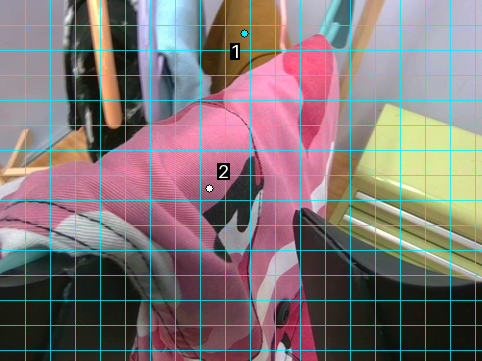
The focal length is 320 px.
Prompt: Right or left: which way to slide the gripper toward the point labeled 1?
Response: right

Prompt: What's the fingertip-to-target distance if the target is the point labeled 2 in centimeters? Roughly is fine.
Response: around 3 centimeters

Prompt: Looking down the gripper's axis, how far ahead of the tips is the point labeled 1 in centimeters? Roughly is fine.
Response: around 27 centimeters

